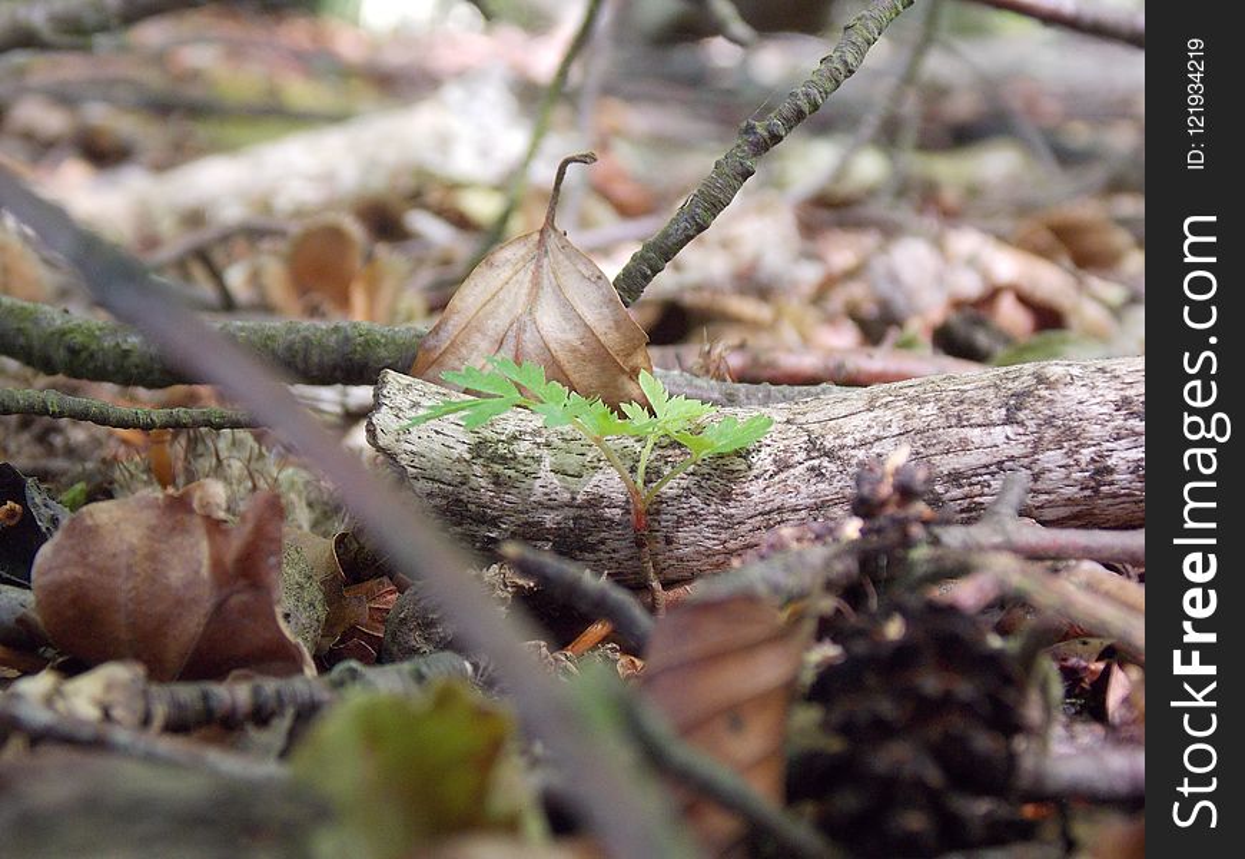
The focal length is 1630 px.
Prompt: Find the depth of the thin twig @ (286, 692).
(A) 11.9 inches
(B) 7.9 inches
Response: (A)

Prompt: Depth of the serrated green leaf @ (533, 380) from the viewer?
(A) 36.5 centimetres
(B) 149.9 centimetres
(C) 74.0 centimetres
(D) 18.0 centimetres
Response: (A)

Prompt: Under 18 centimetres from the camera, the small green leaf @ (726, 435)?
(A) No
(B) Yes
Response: (A)

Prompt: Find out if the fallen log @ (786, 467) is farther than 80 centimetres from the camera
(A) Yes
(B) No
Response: (B)

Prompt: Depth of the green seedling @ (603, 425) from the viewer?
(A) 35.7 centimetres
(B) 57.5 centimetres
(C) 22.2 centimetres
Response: (A)

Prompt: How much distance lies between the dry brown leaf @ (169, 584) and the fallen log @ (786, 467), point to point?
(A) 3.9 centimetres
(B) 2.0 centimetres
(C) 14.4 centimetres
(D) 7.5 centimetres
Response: (C)

